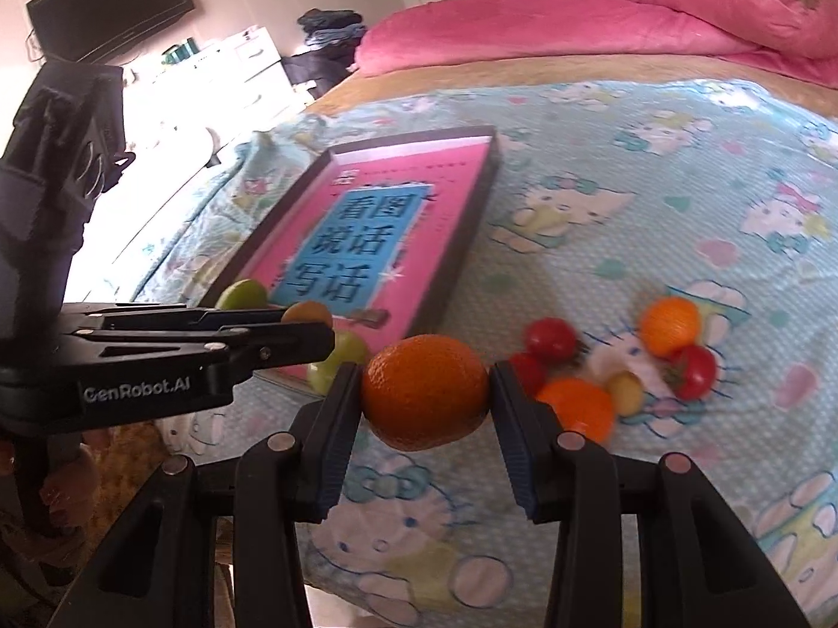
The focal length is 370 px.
Question: Need depth of the smaller green fruit near (349, 347) from the camera. I need it in m. Just the number.
Answer: 0.204

Question: Need depth of the orange near (426, 385) from the camera. I need it in m. Just the number.
Answer: 0.102

Question: Need depth of the tangerine near (583, 407) from the camera. I need it in m. Just the number.
Answer: 0.157

Question: narrower than 0.05 m, the orange near (426, 385)? Return a boolean.
Answer: true

